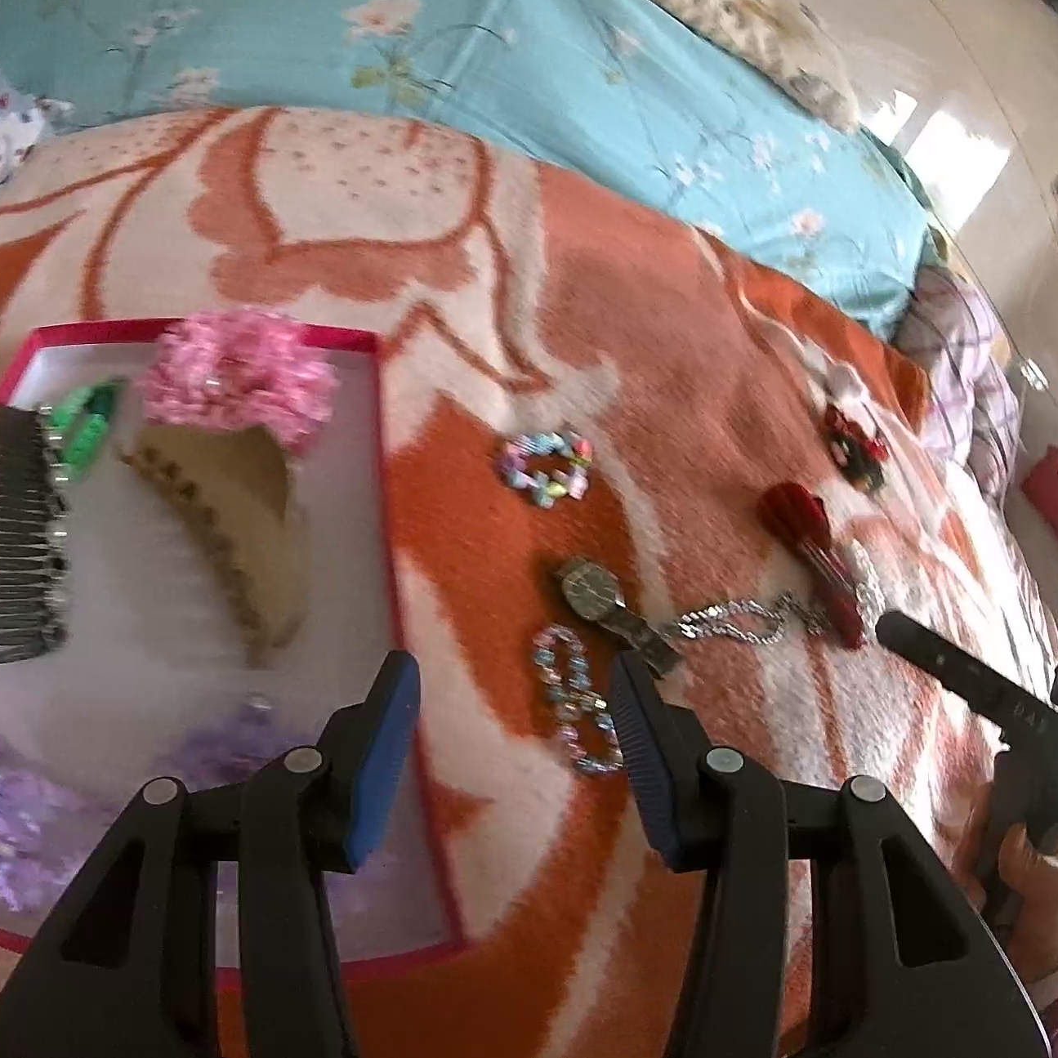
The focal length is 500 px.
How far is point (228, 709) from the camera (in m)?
0.16
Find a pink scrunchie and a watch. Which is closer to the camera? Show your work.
Pink scrunchie: at (239, 368), depth ≈ 19.6 cm
Watch: at (588, 586), depth ≈ 26.3 cm
Compare the depths: 19.6 < 26.3
Closer to the camera: pink scrunchie
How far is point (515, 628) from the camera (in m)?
0.24
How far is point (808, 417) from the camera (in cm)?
41.5
